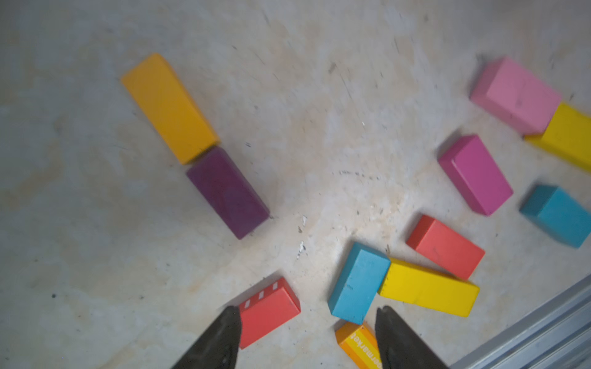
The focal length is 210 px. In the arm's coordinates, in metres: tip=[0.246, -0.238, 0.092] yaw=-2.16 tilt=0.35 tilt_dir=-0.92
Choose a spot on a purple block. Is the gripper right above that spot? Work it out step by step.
Purple block: pixel (227, 192)
Where the gripper would land: (290, 245)
Error right in the picture ~ -0.045 m
Error up in the picture ~ 0.044 m
Picture right, in the arm's axes = (cos(yaw), sin(yaw)) = (cos(-2.16), sin(-2.16)) = (-0.556, -0.831)
Picture up, in the arm's axes = (-sin(yaw), cos(yaw)) = (0.831, -0.556)
Move = error right * picture right + error up * picture up = -0.045 * (-0.556, -0.831) + 0.044 * (0.831, -0.556) = (0.062, 0.013) m
Goal = tip + move = (0.246, -0.238) + (0.062, 0.013) = (0.308, -0.225) m
Length of the move = sqrt(0.062**2 + 0.013**2) = 0.063 m
Lined up (within 0.02 m)? 0.063 >= 0.02, so no
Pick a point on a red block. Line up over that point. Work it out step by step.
Red block: pixel (268, 311)
Where the gripper would land: (290, 245)
Error right in the picture ~ -0.018 m
Error up in the picture ~ -0.047 m
Picture right, in the arm's axes = (cos(yaw), sin(yaw)) = (cos(-2.16), sin(-2.16)) = (-0.556, -0.831)
Picture up, in the arm's axes = (-sin(yaw), cos(yaw)) = (0.831, -0.556)
Move = error right * picture right + error up * picture up = -0.018 * (-0.556, -0.831) + (-0.047) * (0.831, -0.556) = (-0.029, 0.041) m
Goal = tip + move = (0.246, -0.238) + (-0.029, 0.041) = (0.217, -0.197) m
Length of the move = sqrt((-0.029)**2 + 0.041**2) = 0.050 m
Lined up already (within 0.02 m)? 0.050 >= 0.02, so no
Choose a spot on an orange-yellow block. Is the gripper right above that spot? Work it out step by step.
Orange-yellow block: pixel (170, 109)
Where the gripper would land: (290, 245)
Error right in the picture ~ -0.077 m
Error up in the picture ~ 0.095 m
Picture right, in the arm's axes = (cos(yaw), sin(yaw)) = (cos(-2.16), sin(-2.16)) = (-0.556, -0.831)
Picture up, in the arm's axes = (-sin(yaw), cos(yaw)) = (0.831, -0.556)
Move = error right * picture right + error up * picture up = -0.077 * (-0.556, -0.831) + 0.095 * (0.831, -0.556) = (0.122, 0.011) m
Goal = tip + move = (0.246, -0.238) + (0.122, 0.011) = (0.368, -0.227) m
Length of the move = sqrt(0.122**2 + 0.011**2) = 0.122 m
Lined up (within 0.02 m)? 0.122 >= 0.02, so no
